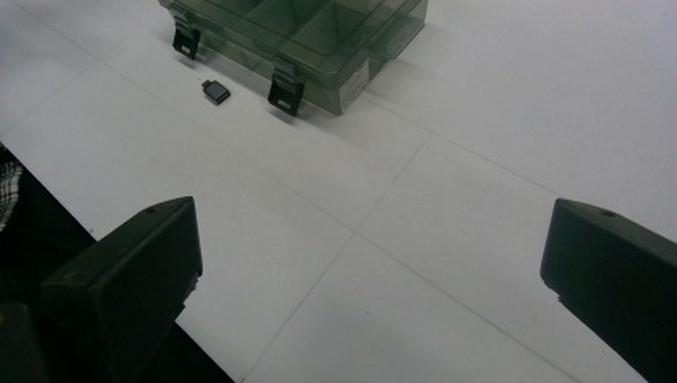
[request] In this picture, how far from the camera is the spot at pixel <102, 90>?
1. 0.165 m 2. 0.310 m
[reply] 2.
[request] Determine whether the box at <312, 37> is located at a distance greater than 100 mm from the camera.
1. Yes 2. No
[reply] 1.
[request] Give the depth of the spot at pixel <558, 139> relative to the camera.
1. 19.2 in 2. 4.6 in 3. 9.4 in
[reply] 3.
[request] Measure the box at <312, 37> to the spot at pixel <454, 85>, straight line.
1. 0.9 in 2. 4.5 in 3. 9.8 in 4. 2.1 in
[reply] 2.
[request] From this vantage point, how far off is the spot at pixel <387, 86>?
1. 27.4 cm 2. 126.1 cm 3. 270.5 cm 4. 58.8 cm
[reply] 1.
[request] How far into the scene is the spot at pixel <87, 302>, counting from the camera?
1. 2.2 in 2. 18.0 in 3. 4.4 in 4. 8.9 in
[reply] 1.
